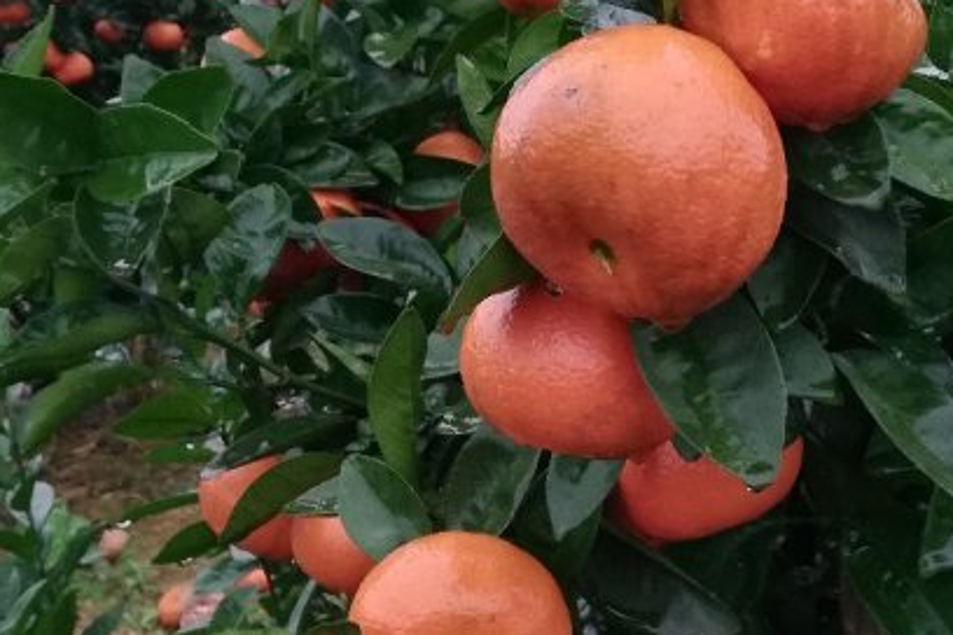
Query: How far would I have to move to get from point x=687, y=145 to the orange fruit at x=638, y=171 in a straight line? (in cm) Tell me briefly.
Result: Estimated: 1.5 cm.
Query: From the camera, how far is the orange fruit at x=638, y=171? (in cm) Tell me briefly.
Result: It's 46.8 cm away.
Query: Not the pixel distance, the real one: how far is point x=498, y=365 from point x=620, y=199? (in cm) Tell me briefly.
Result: My estimate is 9.4 cm.
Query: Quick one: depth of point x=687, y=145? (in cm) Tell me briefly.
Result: I'd say 47.3 cm.
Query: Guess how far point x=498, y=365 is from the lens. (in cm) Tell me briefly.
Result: The depth is 54.7 cm.
